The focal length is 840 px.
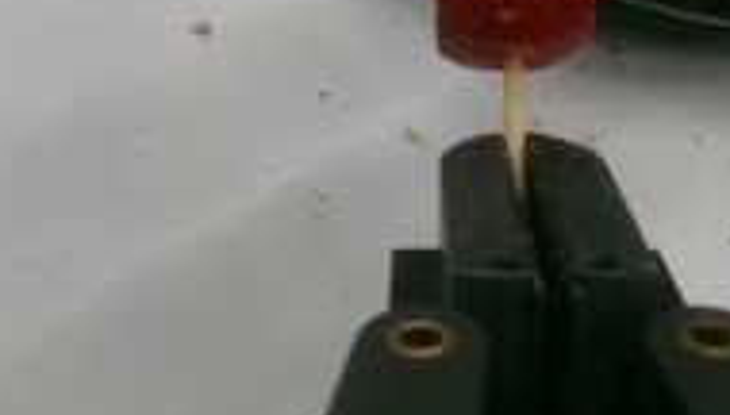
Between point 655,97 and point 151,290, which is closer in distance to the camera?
point 151,290

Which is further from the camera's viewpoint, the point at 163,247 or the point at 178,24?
the point at 178,24

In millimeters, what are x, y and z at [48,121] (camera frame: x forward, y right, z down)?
(171, -63, -17)

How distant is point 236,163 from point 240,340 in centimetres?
3.8

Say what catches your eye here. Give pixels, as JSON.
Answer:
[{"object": "thin wooden skewer", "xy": [509, 105]}]

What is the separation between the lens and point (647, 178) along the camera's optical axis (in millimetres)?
175

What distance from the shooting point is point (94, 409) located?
0.141m

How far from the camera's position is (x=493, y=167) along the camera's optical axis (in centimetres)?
9.6

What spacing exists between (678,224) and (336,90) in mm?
78

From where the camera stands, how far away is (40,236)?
0.157m

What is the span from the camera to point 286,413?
14.2 centimetres

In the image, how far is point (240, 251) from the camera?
15.8 centimetres

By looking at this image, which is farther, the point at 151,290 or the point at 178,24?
the point at 178,24

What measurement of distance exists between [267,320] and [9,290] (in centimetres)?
4.5

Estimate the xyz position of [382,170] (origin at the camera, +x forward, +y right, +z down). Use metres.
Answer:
(0.170, 0.004, -0.008)

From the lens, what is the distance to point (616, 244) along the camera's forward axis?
79mm

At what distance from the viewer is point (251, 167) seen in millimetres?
168

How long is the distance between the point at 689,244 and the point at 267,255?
8.5 cm
